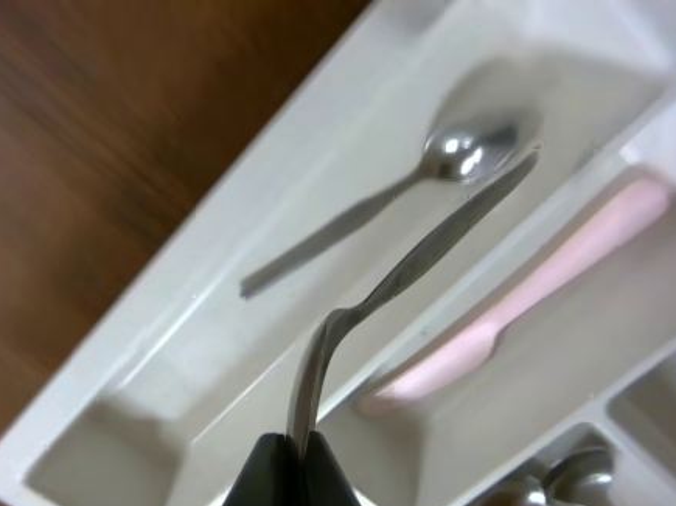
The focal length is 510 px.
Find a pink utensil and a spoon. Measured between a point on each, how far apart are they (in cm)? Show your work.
Pink utensil: at (634, 208), depth ≈ 22.3 cm
Spoon: at (470, 149), depth ≈ 21.8 cm
Offset in the image plane ≈ 7.9 cm
Depth offset = 22.3 - 21.8 = 0.5 cm
Straight-line distance = √(offset in the image plane² + depth offset²) = √(7.9² + 0.5²) = 7.9 cm
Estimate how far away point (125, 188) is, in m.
0.232
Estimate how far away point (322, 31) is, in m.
0.208
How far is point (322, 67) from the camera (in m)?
0.166
